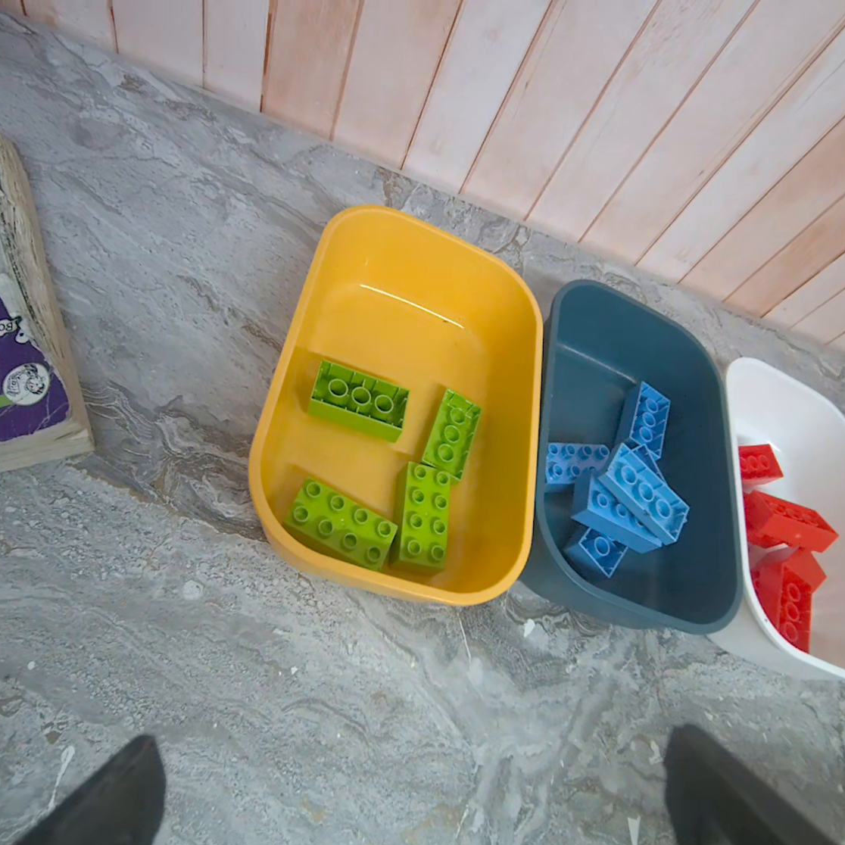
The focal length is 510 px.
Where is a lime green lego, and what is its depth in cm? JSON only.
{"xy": [331, 522], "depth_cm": 29.9}
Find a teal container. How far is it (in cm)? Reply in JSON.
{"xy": [613, 345], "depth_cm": 45.2}
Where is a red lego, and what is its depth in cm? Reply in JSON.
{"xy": [780, 522], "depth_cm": 40.5}
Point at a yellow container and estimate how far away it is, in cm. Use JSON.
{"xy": [416, 310], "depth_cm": 41.1}
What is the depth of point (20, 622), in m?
0.25
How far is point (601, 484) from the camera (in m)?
0.36
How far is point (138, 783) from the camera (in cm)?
8.5
